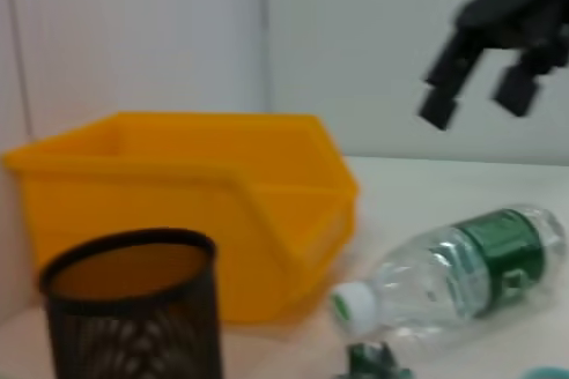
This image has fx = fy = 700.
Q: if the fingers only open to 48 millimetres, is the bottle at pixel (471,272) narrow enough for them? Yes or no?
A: no
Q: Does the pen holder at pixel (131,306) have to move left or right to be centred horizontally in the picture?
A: right
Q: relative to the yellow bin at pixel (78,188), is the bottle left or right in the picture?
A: right
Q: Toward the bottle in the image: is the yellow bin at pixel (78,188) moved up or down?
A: down
